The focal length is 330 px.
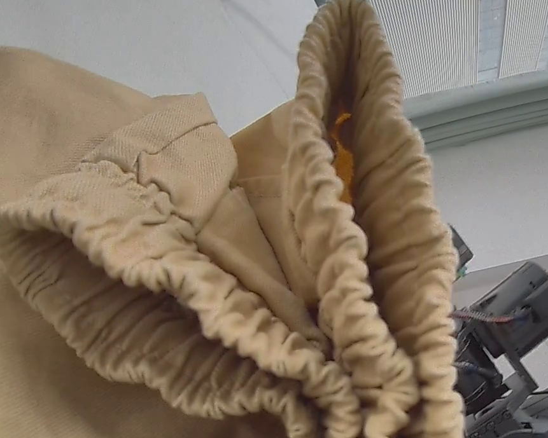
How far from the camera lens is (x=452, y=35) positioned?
1.169 meters

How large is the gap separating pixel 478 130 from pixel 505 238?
2.067 ft

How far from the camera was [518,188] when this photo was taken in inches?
58.29

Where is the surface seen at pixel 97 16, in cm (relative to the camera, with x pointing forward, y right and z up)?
(22.2, -14.0, 15.0)

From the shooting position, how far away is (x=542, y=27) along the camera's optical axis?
1038 mm

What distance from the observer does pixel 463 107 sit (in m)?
1.406

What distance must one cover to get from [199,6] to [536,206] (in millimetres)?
1842

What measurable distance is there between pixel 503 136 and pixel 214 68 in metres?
1.860

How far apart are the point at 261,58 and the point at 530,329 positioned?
0.498 meters

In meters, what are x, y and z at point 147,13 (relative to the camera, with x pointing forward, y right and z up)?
(0.274, -0.122, 0.184)

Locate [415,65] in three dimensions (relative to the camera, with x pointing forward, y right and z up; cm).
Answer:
(132.6, 61.1, 71.1)

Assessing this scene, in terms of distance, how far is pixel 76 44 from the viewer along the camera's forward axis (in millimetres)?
204

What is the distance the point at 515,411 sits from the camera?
155mm

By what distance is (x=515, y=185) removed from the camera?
1.491m

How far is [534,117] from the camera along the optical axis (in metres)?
1.428

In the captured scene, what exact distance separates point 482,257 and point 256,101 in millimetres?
1579

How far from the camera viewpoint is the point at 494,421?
0.156 meters
